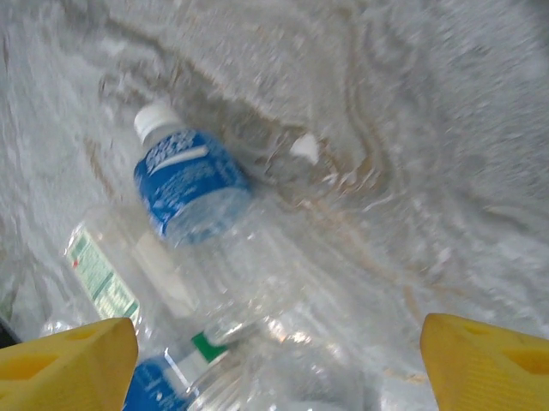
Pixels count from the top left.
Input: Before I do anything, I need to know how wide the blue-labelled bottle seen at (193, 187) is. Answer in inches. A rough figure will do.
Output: I'd put it at 2 inches.
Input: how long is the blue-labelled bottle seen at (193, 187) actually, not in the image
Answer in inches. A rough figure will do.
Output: About 4 inches, I think.
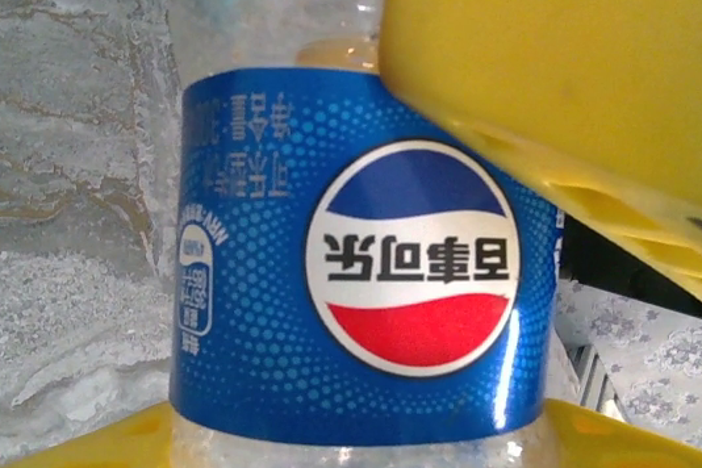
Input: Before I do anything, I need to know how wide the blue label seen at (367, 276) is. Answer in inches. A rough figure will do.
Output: I'd put it at 2 inches.
